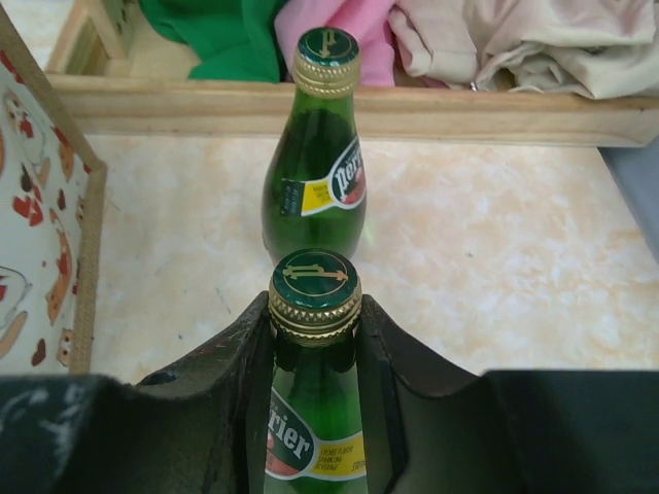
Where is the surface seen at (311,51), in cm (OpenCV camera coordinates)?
(-0.7, -7.8, 15.8)

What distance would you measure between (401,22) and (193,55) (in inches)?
8.37

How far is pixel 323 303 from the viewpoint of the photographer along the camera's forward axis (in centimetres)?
12.0

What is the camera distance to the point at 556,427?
31mm

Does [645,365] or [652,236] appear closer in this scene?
[645,365]

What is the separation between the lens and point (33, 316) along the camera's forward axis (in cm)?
22.6

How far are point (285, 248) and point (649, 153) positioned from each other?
40.1 centimetres

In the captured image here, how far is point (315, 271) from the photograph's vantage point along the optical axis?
5.19 inches

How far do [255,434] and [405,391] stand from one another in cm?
5.1

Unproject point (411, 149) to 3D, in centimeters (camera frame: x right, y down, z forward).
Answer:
(7.9, -9.7, 38.7)

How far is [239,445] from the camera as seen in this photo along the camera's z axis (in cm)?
8.3

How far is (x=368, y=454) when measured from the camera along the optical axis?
117mm

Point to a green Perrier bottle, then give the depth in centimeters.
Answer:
[314,413], 13.6 centimeters

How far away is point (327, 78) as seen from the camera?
6.36 inches

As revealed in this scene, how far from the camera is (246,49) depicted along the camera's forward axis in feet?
1.243

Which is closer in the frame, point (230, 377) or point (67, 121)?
point (230, 377)

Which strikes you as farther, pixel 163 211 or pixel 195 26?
pixel 195 26

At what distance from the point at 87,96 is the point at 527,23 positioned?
381mm
